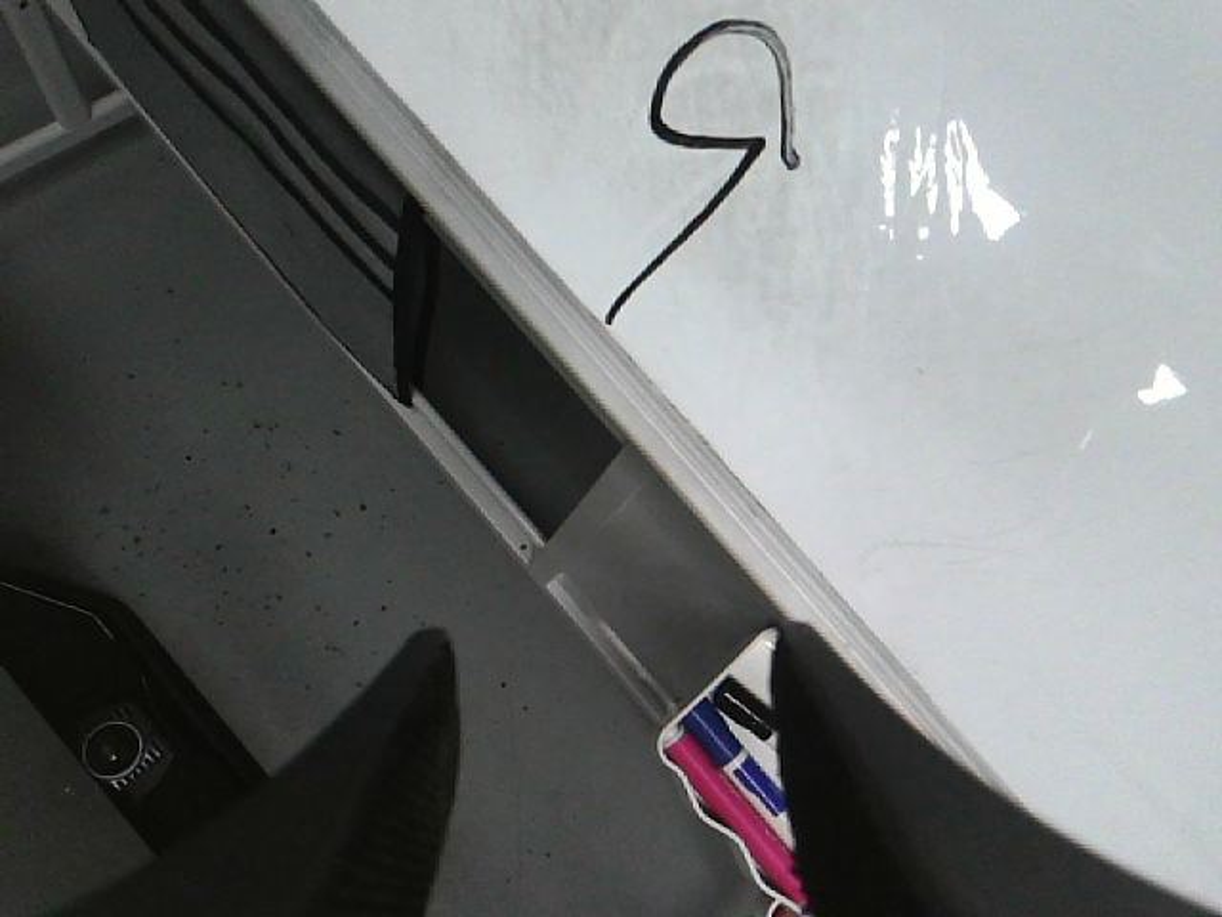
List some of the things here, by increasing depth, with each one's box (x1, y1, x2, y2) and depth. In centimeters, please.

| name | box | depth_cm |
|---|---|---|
| pink marker | [664, 732, 808, 907] | 43.2 |
| blue marker | [682, 697, 792, 848] | 43.9 |
| black marker | [714, 676, 775, 741] | 44.8 |
| black bent wire | [181, 0, 397, 227] | 48.0 |

